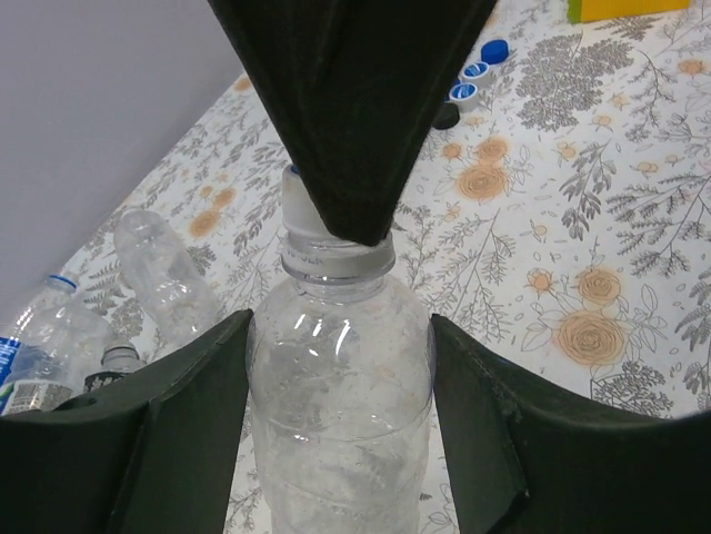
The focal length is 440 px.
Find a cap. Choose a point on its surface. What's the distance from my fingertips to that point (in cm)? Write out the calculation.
Where the fingertips would meet: at (342, 324), depth: about 14.9 cm
Cap: at (494, 52), depth: about 48.2 cm
Forward = object depth - fingertip depth = 48.2 - 14.9 = 33.3 cm
Right of the fingertips: about 16.7 cm
Down from the fingertips: about -26.1 cm
Total distance = sqrt(forward^2 + right^2 + down^2) = sqrt(33.3^2 + 16.7^2 + (-26.1)^2) = 45.5 cm
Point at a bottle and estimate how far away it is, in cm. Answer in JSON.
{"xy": [341, 347], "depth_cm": 11.7}
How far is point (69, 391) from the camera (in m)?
0.38
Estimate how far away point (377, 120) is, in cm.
8.7
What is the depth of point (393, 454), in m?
0.12
